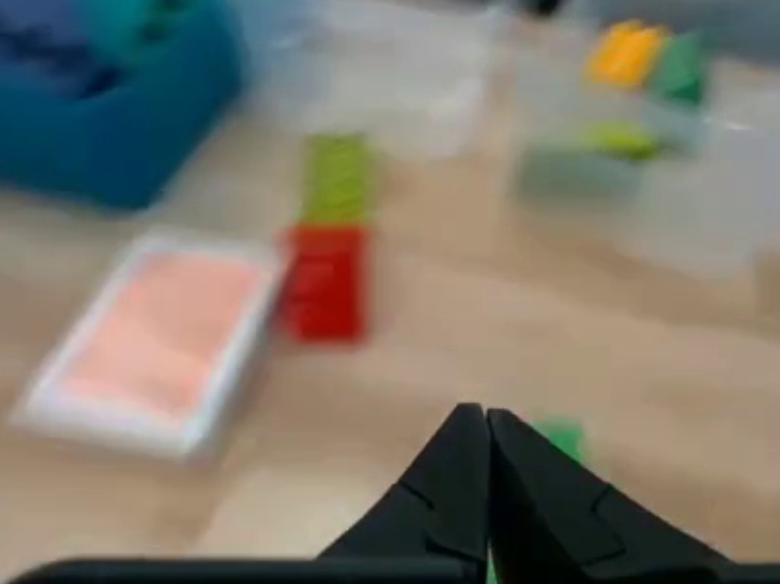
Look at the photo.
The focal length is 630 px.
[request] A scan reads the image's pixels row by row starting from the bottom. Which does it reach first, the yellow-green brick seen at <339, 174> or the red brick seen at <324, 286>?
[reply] The red brick
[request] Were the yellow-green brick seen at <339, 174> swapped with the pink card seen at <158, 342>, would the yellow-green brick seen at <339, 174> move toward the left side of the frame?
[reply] Yes
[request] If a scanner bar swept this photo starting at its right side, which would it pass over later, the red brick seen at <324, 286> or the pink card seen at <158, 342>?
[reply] The pink card
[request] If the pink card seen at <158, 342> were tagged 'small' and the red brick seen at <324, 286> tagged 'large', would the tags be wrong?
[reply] Yes
